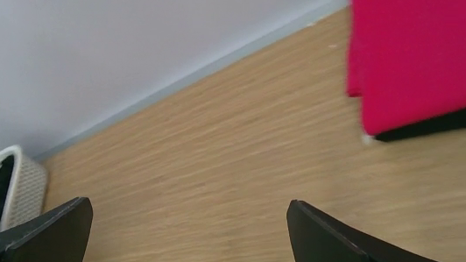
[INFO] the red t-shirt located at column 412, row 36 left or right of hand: Right
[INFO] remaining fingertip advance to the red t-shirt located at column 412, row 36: 8 in
